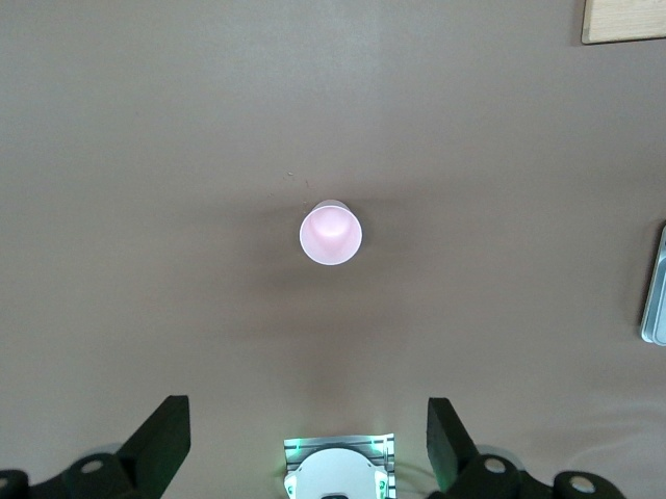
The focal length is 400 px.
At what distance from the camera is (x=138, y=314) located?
0.617 metres

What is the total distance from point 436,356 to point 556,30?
1.583 ft

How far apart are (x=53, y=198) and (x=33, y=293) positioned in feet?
0.523

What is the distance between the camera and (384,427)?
70.3 cm

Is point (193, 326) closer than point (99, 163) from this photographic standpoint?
No

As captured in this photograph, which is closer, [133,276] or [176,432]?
[176,432]

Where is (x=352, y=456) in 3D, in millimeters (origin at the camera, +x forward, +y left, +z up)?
(701, -28, -355)

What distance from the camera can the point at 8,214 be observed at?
22.03 inches

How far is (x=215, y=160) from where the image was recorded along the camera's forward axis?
54.0 cm

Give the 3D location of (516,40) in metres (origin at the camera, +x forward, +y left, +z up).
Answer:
(0.496, -0.224, 0.266)

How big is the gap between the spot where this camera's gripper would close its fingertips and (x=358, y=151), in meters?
0.428

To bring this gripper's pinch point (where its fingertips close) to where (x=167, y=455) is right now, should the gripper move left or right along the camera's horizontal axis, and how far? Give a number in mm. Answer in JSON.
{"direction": "left", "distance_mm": 45}

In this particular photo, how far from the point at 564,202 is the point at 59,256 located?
2.397ft

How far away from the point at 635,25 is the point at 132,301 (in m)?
0.771

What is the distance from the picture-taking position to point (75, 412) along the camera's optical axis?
67.9 cm

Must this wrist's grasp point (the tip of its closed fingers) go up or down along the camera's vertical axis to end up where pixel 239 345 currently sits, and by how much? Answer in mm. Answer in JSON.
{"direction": "down", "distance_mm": 83}

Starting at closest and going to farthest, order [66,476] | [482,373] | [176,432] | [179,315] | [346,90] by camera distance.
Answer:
[66,476] < [176,432] < [346,90] < [179,315] < [482,373]

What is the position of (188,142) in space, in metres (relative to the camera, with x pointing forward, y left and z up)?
(0.531, 0.195, 0.147)

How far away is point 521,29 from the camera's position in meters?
0.492

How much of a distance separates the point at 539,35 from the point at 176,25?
1.461 feet

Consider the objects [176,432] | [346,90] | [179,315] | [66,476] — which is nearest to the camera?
[66,476]

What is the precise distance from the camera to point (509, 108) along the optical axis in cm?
52.4

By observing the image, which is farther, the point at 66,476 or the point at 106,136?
the point at 106,136

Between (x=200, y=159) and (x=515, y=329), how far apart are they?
1.764ft

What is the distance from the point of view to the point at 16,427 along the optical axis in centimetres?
68.7

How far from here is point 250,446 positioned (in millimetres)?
712

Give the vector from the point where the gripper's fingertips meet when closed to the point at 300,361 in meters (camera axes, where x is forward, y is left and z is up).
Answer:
(0.487, 0.048, -0.111)
